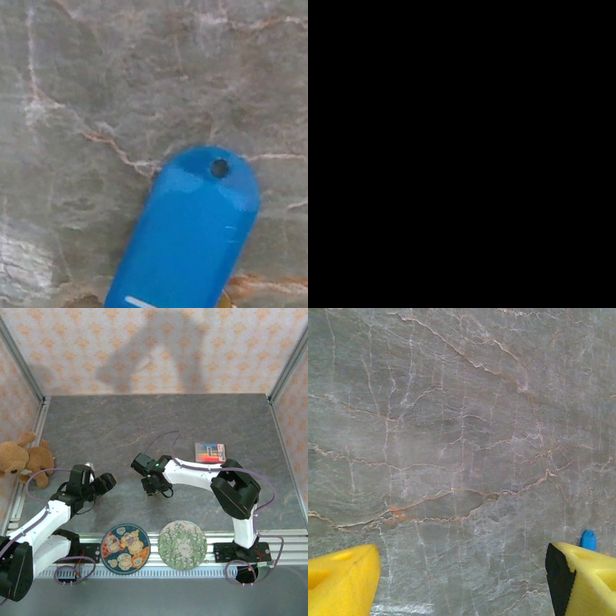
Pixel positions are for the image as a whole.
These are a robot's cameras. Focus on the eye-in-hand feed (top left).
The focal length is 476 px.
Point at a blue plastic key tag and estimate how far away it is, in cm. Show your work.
Position in the image: (186, 247)
Edge pixels: (132, 233), (230, 276)
Size in the image = √((230 - 132)² + (276 - 233)²) = 107 px
Physical size ≈ 2.2 cm
Depth = focal length · physical size / size in the image = 476 · 2.2 / 107 = 9.8 cm
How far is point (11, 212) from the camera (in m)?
0.103
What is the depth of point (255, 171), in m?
0.099
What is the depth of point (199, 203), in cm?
9.6
